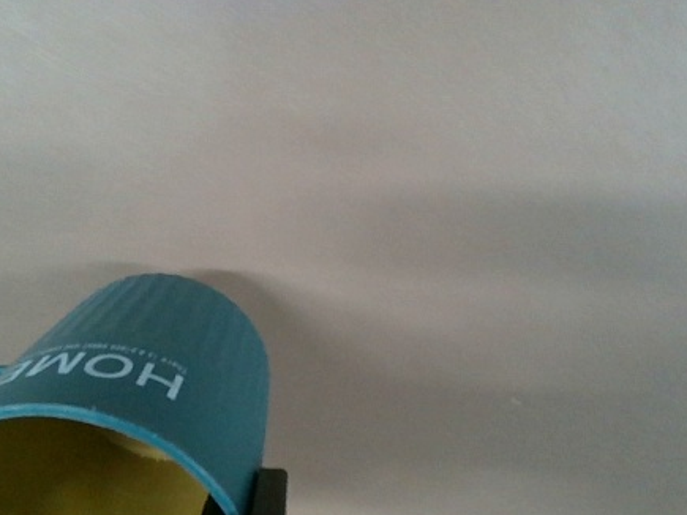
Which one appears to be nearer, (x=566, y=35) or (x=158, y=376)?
(x=158, y=376)

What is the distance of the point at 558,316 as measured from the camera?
24.7 cm

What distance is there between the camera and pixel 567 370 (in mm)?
253

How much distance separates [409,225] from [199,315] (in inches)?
3.62

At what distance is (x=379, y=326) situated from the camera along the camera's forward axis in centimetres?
24.5

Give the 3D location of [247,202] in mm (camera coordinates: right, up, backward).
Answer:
(-37, 21, -232)

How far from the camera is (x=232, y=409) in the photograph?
6.04 inches

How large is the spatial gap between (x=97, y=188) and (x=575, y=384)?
206 millimetres

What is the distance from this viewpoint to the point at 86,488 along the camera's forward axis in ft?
0.657

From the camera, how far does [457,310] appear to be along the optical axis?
0.245m

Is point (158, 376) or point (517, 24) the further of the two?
point (517, 24)

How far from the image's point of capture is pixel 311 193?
0.232 m

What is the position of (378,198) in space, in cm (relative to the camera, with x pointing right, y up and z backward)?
(1.3, 2.2, -23.3)

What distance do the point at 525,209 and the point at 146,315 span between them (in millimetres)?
145

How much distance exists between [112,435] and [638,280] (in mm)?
212

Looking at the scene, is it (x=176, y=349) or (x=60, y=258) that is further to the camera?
(x=60, y=258)

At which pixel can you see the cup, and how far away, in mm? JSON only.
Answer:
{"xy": [125, 408], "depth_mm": 125}

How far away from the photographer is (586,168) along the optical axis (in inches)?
9.18
